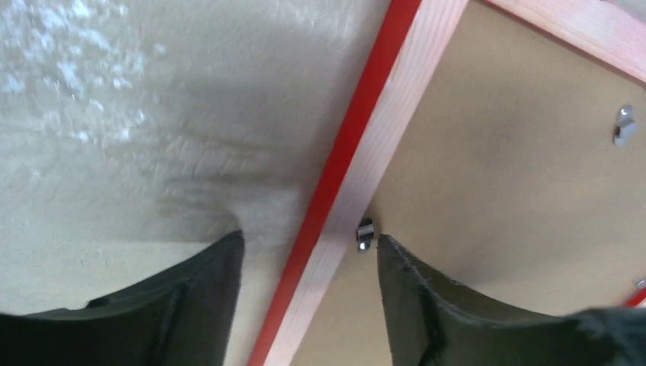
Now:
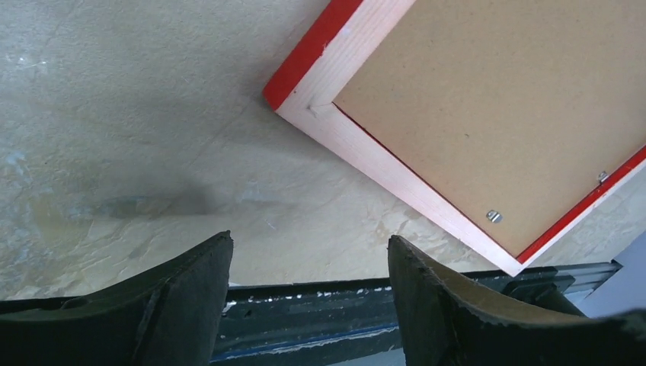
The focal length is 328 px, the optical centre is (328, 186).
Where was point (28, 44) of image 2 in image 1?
out of view
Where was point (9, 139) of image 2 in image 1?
out of view
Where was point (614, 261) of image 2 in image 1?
out of view
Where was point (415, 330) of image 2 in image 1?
on the gripper
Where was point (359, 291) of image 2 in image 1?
out of view
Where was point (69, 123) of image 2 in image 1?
out of view
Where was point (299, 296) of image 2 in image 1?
out of view
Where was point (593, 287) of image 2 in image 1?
out of view
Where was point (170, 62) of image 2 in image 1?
out of view
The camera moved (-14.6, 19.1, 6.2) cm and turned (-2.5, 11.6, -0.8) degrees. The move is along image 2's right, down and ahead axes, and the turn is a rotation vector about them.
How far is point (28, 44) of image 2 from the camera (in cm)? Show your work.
In image 1: out of view, so can't triangulate
Depth ≈ 9.5 cm
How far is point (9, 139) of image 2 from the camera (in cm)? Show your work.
In image 1: out of view, so can't triangulate
Depth ≈ 10.7 cm
